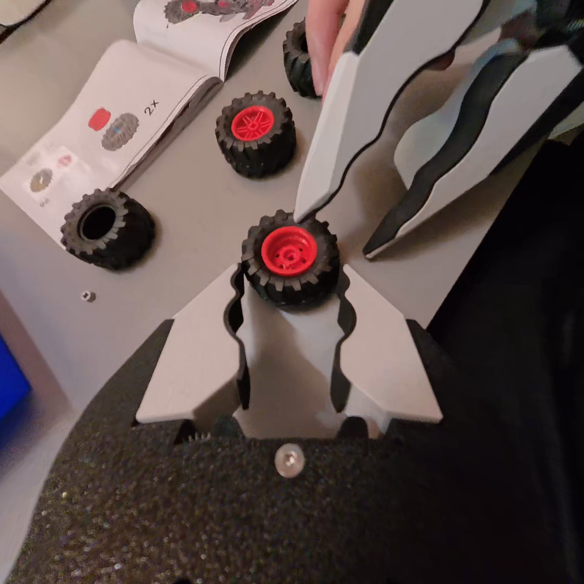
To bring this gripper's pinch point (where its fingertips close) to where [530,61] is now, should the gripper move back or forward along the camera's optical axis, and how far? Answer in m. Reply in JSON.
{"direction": "back", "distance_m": 0.066}

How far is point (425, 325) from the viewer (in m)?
0.14

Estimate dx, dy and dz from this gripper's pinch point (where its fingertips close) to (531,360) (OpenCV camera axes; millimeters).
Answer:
(153, 59, 4)

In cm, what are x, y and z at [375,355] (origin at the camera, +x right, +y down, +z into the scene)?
(2.7, 2.0, 7.9)

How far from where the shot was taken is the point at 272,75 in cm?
21.1

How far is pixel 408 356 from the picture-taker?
0.257 ft

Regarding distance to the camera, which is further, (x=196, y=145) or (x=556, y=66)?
(x=196, y=145)

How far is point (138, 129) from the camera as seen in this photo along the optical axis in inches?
8.34

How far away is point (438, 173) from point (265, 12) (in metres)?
0.25

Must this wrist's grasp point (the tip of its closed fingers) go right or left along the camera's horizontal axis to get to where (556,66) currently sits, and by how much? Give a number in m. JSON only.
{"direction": "right", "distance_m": 0.095}

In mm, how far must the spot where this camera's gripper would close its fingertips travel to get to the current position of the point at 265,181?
77

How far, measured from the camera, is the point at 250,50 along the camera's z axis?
22.5 cm

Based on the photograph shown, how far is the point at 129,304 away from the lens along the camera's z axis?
0.17 meters

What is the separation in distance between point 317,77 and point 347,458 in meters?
0.15

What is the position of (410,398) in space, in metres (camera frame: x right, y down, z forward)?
(0.032, 0.029, 0.066)

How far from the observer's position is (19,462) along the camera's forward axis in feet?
0.51

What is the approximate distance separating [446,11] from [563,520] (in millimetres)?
245

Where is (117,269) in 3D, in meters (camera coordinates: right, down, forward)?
(-0.130, -0.017, 0.183)

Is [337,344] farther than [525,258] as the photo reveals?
No

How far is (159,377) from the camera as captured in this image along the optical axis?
0.233ft

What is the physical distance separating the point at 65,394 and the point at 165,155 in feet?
0.63

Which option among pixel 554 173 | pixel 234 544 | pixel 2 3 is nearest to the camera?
pixel 234 544

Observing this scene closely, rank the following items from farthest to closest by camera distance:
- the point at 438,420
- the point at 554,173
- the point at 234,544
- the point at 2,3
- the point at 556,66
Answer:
the point at 2,3
the point at 554,173
the point at 556,66
the point at 438,420
the point at 234,544

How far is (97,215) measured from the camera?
0.18 meters

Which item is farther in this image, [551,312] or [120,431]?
[551,312]

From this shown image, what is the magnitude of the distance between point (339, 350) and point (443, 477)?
0.129 feet

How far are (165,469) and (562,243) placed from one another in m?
0.25
